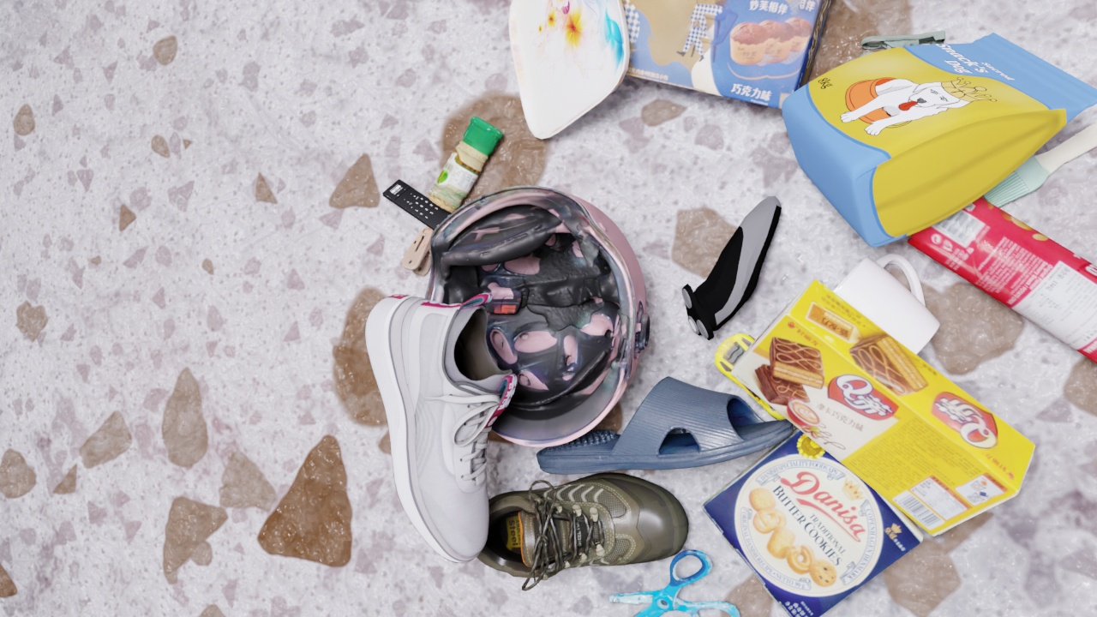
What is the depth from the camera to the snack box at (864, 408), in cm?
69.7
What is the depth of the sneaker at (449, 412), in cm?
73.6
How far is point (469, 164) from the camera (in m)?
0.89
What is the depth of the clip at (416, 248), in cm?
94.0
